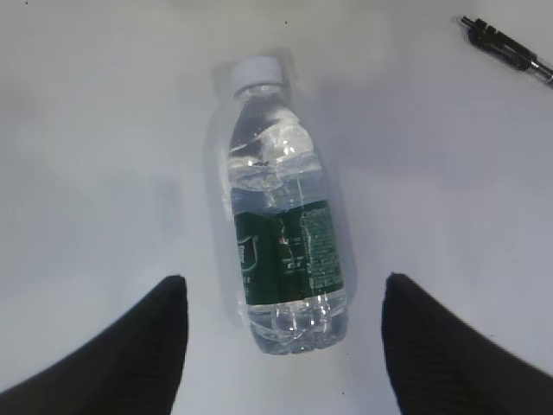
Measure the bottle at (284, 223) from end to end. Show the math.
True span ≈ 17.6 cm
Opposite edges: (259, 56), (304, 351)
Span in pixels = sqrt((304 - 259)^2 + (351 - 56)^2) = 298 px
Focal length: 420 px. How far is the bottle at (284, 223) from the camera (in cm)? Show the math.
Depth = focal length * true span / span in pixels = 420 * 17.6 / 298 = 24.8 cm
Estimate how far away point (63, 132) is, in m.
0.30
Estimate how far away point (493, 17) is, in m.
0.31
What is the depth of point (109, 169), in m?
0.30
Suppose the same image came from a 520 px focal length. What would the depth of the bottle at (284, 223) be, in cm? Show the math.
Depth = focal length * true span / span in pixels = 520 * 17.6 / 298 = 30.7 cm
